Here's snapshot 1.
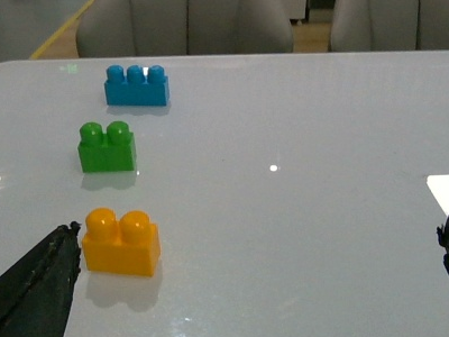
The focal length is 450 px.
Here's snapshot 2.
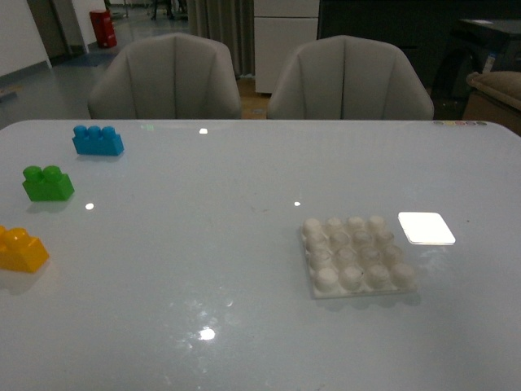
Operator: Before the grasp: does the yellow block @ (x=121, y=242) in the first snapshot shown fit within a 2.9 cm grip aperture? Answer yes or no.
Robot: no
